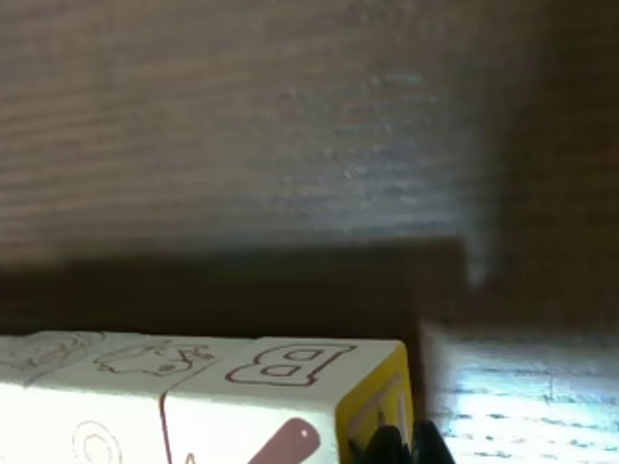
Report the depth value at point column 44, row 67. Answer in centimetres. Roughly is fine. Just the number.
14
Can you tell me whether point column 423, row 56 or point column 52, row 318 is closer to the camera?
point column 423, row 56
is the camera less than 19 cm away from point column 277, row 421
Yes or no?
yes
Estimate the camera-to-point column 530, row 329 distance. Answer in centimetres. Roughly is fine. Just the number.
11
